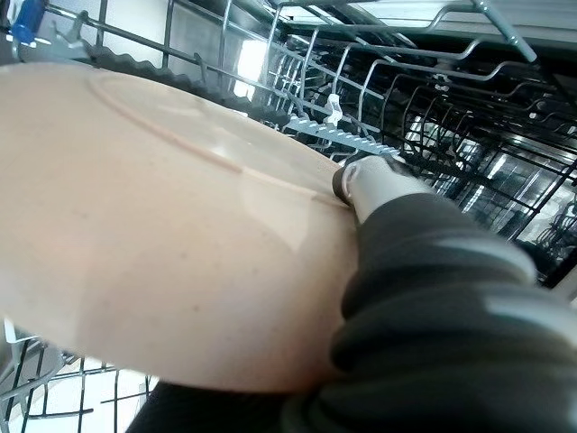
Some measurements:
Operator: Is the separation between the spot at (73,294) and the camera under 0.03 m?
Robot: No.
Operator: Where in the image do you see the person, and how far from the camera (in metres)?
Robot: I can't see the person here.
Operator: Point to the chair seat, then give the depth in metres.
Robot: This image doesn't seem to have a chair seat in it.
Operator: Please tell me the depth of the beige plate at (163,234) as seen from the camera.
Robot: 0.063 m.
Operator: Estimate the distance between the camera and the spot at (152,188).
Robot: 0.066 m.
